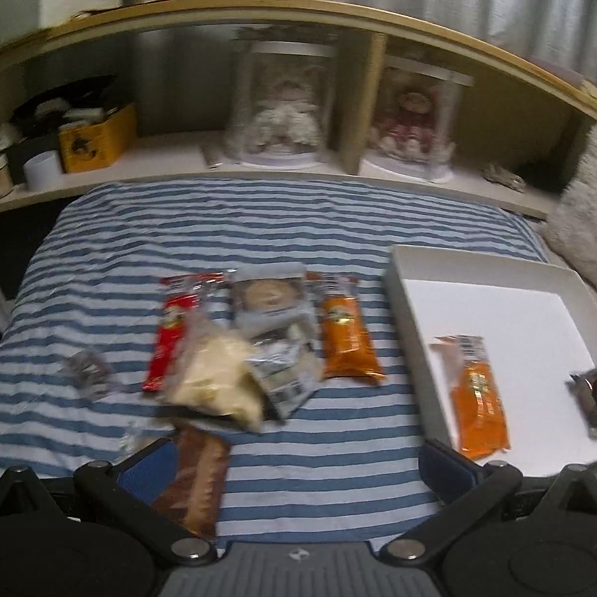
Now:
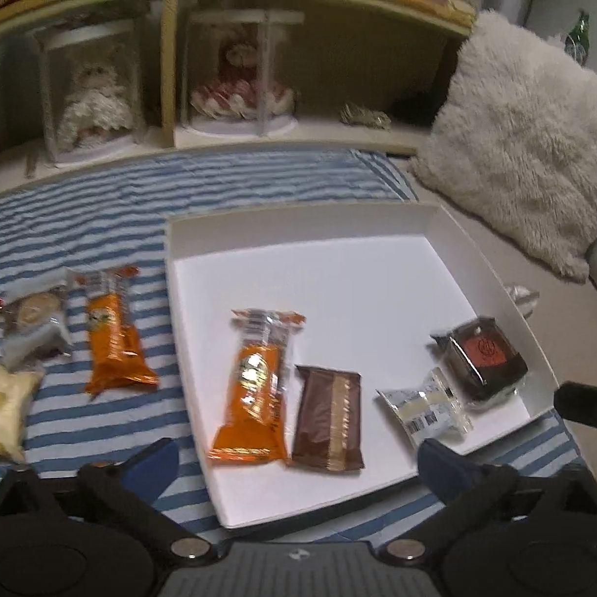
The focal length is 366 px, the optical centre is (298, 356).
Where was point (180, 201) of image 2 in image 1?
[376, 227]
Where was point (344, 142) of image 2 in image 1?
[491, 199]
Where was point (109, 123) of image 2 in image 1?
[300, 137]
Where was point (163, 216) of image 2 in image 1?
[365, 237]
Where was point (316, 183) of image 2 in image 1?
[479, 234]
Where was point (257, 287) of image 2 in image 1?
[451, 315]
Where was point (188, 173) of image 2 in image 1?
[376, 203]
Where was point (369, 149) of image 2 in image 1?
[509, 209]
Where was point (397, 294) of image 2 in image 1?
[544, 339]
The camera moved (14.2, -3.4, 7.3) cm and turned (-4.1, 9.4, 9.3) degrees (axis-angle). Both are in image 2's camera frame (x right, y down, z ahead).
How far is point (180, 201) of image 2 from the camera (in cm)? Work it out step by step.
Same point in image 1: (376, 227)
Lens distortion: too large to triangulate
Estimated depth ≈ 39.9 cm
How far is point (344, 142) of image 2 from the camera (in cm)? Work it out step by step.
Same point in image 1: (491, 199)
Lens distortion: too large to triangulate
Estimated depth ≈ 54.3 cm
